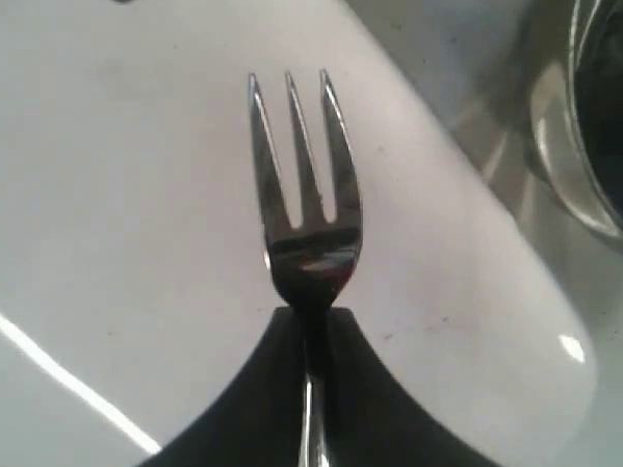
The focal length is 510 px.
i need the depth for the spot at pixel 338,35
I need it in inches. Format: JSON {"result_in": 6}
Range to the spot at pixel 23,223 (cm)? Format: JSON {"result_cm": 15}
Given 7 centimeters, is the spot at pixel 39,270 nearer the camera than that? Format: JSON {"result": false}
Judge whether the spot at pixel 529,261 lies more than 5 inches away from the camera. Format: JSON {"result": true}
